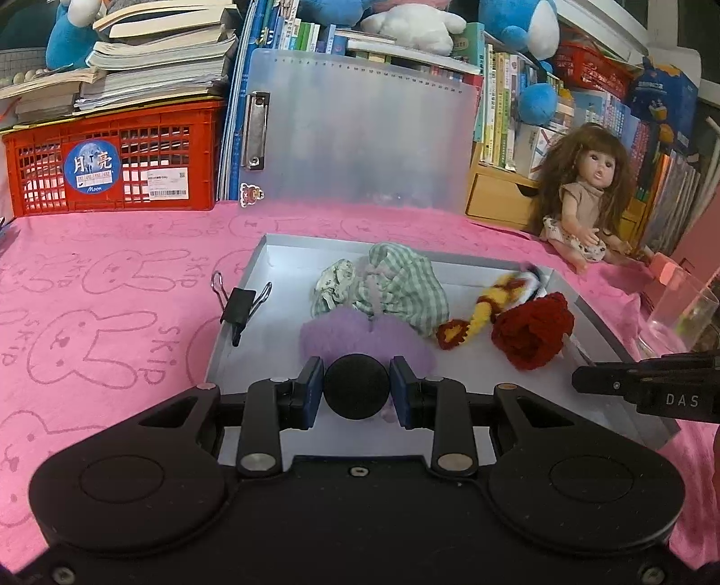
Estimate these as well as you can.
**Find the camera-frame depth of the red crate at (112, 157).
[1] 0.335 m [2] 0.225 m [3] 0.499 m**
1

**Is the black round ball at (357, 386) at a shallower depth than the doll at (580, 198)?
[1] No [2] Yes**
2

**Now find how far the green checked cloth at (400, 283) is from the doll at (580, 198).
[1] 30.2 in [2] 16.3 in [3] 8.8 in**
2

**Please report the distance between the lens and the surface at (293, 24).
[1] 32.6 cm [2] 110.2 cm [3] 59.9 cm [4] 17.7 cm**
1

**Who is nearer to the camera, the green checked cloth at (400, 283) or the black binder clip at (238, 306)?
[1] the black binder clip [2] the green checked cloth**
1

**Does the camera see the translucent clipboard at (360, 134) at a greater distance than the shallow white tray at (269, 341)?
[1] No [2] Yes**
2

